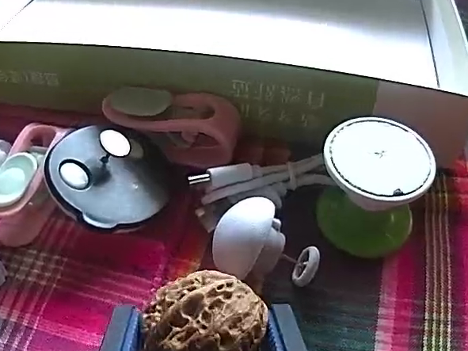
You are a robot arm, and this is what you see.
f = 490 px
- Which side of the image centre has room free of the black disc, left or right?
- right
- Imagine wiping the image blank with a sideways stroke beginning at the left border. Does the black disc vanish ahead of the centre point?
- yes
